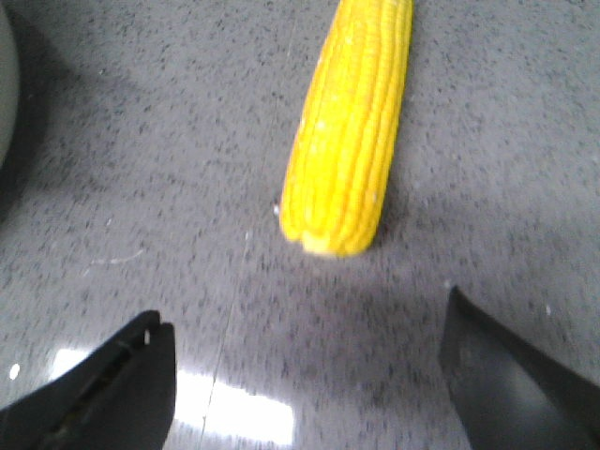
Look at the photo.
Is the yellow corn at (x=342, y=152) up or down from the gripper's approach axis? up
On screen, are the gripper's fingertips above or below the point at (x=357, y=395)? above
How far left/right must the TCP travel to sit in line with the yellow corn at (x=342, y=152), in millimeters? right 18 millimeters
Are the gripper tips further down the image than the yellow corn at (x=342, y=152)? yes
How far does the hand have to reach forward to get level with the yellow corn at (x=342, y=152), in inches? about 4.8 inches
